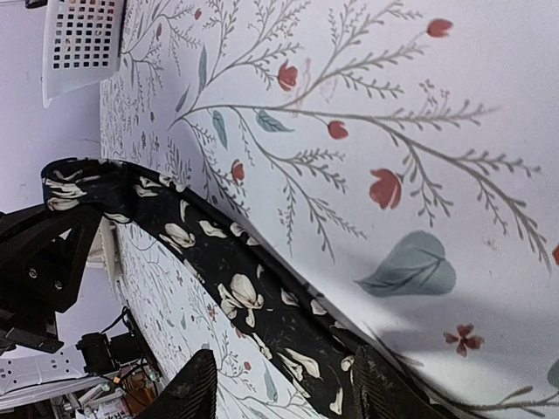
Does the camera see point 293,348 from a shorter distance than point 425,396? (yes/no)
No.
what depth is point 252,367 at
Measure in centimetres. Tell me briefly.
The z-distance from the camera to point 252,367 is 16.6 cm.
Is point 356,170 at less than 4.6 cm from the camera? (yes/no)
No.
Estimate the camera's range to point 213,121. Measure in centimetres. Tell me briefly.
Point 213,121 has a depth from the camera of 15.0 cm.
